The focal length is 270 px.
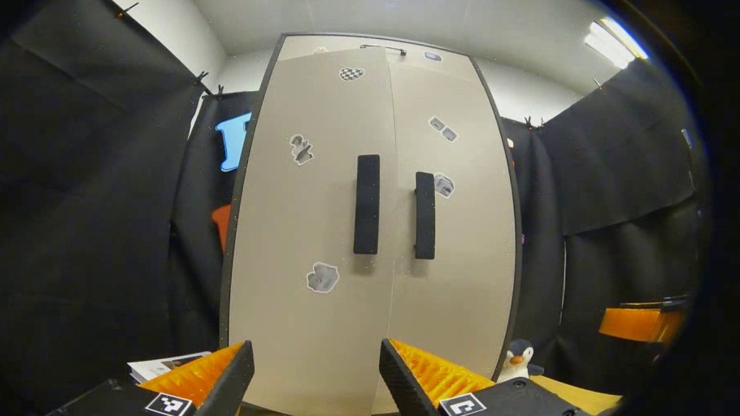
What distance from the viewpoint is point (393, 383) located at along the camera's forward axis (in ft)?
0.341

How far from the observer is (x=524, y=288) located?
26.45 inches

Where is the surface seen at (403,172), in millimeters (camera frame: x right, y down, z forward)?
(38, -44, 284)

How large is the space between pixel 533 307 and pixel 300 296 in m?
0.775

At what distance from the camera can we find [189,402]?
0.048 m

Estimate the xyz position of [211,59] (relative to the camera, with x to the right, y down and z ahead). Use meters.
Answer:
(-1.035, -1.259, 1.318)

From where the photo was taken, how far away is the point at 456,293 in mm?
262

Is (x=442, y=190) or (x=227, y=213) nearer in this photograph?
(x=442, y=190)

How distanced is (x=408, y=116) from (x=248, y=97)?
2.435 ft

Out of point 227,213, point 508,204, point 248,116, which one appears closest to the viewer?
point 508,204

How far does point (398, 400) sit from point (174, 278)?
0.692 metres

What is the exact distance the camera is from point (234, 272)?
0.835 feet

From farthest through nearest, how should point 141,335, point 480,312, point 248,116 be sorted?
point 248,116
point 141,335
point 480,312

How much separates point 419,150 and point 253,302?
270 millimetres

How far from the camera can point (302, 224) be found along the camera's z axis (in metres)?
0.261

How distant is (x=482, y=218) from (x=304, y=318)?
0.234 m

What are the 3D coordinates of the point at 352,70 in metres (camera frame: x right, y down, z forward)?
(-0.014, -0.218, 0.316)

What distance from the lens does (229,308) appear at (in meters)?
0.243

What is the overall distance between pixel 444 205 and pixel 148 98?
2.503ft

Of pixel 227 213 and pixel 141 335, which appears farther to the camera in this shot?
pixel 227 213

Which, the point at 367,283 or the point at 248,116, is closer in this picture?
the point at 367,283

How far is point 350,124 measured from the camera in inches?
11.37

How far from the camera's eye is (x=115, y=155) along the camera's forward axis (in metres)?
0.365
